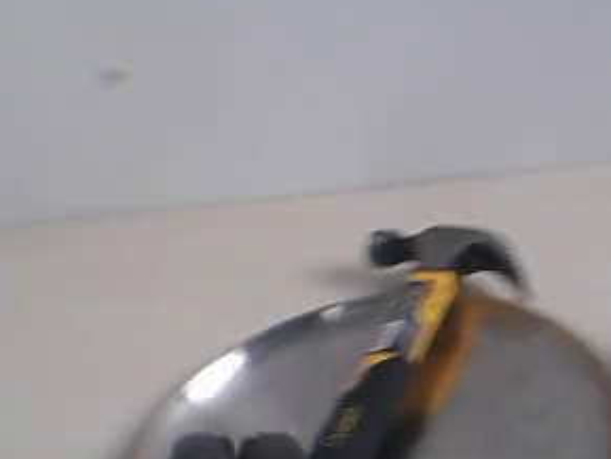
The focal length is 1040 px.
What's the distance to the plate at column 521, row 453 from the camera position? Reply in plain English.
Estimated at 0.522m.
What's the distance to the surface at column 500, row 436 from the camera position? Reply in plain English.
Estimated at 0.536m.
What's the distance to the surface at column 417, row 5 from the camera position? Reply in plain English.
Estimated at 0.692m.
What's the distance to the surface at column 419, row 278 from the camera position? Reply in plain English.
Estimated at 0.622m.
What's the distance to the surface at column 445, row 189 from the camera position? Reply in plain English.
Estimated at 0.768m.
